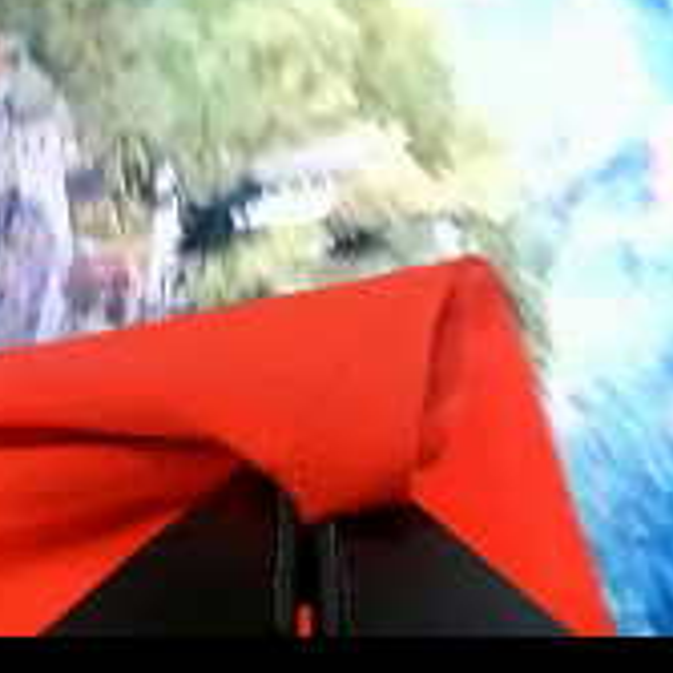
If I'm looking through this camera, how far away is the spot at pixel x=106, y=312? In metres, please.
0.305 m
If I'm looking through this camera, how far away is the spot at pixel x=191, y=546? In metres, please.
0.121 m
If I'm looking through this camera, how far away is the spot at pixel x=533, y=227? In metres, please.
0.277 m
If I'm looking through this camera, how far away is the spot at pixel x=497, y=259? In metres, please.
0.279 m
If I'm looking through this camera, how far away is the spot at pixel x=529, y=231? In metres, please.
0.277 m
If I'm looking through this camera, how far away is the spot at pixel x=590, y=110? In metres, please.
0.275 m
